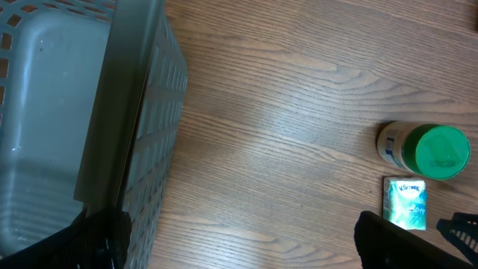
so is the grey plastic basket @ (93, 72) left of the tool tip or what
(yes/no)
yes

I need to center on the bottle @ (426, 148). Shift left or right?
right

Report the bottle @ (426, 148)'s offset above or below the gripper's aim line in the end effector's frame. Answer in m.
down by 0.068 metres

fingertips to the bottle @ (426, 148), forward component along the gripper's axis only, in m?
0.180 metres

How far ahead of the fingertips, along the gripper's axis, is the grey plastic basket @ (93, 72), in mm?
285 millimetres

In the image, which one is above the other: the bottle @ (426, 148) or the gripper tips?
the bottle @ (426, 148)

